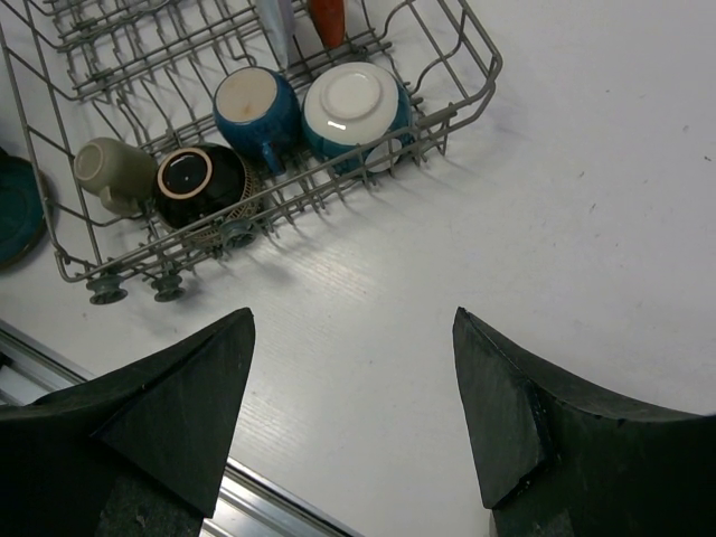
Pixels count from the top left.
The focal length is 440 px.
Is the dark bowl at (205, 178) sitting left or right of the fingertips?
Left.

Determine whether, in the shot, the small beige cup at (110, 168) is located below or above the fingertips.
Above.

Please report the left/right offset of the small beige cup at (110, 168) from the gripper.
252 millimeters to the left.

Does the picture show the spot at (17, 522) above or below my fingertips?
Below.

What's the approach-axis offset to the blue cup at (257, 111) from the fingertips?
295 millimeters.

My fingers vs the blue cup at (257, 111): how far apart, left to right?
100 millimeters to the left.

